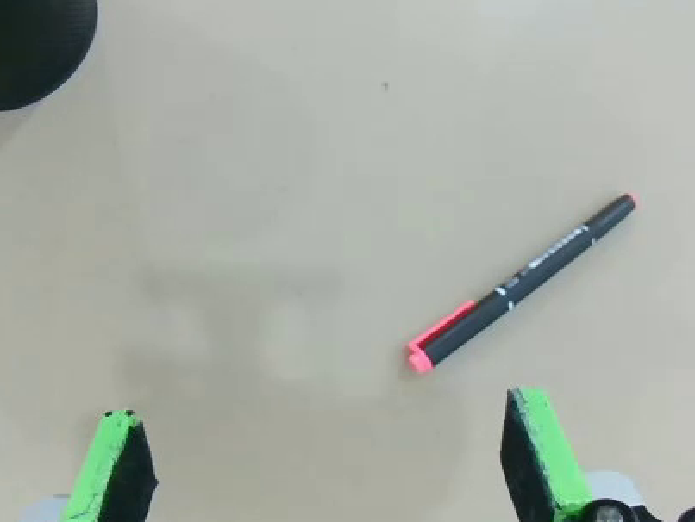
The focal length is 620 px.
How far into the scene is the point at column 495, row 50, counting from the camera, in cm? Approx. 27.5 cm.
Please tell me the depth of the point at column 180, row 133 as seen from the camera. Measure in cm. Approx. 24.6 cm.
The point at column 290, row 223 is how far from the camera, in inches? Approx. 9.8 in.
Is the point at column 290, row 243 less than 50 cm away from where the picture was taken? Yes.
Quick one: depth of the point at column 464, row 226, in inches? Approx. 10.3 in.
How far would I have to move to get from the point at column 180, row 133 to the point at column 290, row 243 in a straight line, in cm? Approx. 6.4 cm.
